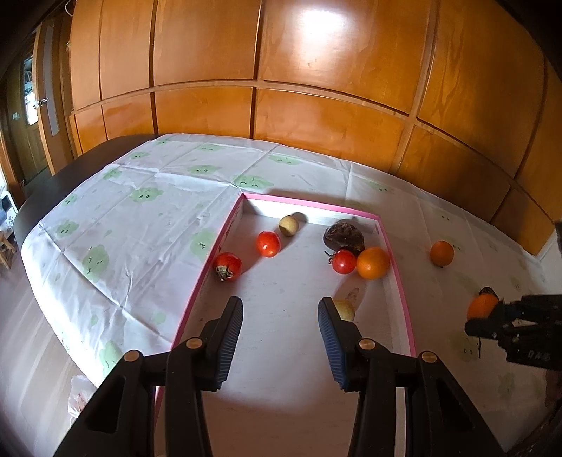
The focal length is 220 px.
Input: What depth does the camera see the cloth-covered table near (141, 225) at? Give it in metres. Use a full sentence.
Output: Relative to the camera, the cloth-covered table near (141, 225) sits at a depth of 0.256 m.
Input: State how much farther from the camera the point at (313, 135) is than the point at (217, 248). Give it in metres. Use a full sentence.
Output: With the point at (217, 248) set to zero depth, the point at (313, 135) sits at 0.271 m.
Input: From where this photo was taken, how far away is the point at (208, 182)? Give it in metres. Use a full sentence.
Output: The camera is separated from the point at (208, 182) by 0.339 m.
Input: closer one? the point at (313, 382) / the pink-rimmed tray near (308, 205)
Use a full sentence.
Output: In the comparison between the point at (313, 382) and the pink-rimmed tray near (308, 205), the closer to the camera is the point at (313, 382).
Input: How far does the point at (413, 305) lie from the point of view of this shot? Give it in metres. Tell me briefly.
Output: The depth at the point at (413, 305) is 0.208 m.
